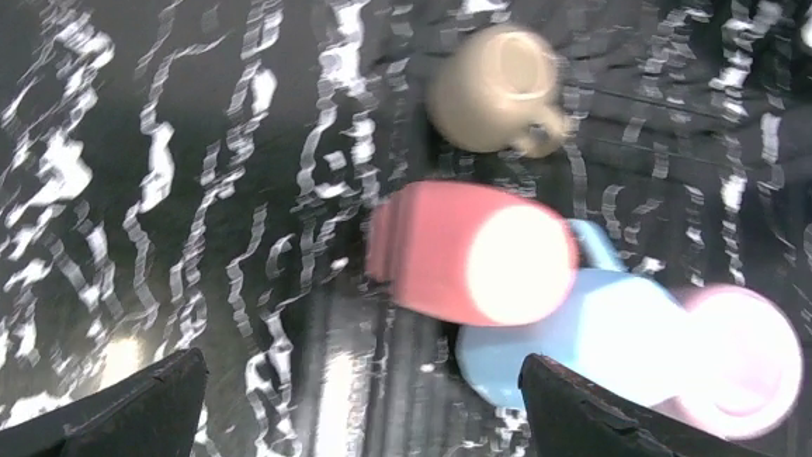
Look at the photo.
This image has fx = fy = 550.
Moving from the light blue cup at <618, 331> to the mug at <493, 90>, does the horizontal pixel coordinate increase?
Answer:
no
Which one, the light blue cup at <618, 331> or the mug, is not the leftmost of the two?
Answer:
the light blue cup
